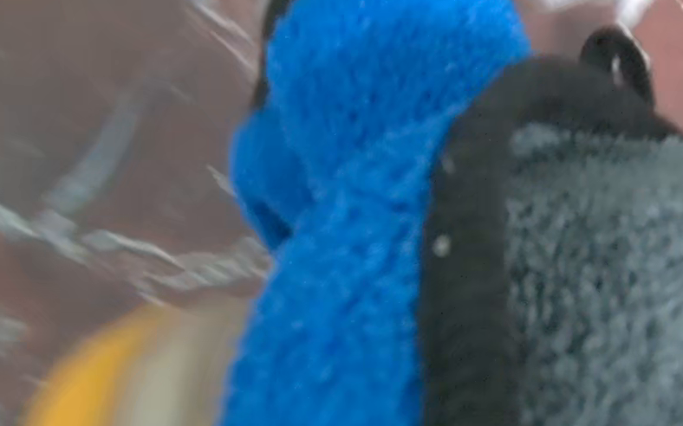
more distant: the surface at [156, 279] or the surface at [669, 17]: The surface at [156, 279].
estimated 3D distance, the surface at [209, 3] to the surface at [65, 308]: 87 millimetres.
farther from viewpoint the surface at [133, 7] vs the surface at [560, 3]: The surface at [133, 7].
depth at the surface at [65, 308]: 187 millimetres.
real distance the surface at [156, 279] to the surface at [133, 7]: 70 millimetres.
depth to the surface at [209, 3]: 182 millimetres.
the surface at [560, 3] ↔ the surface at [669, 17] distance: 29 millimetres.
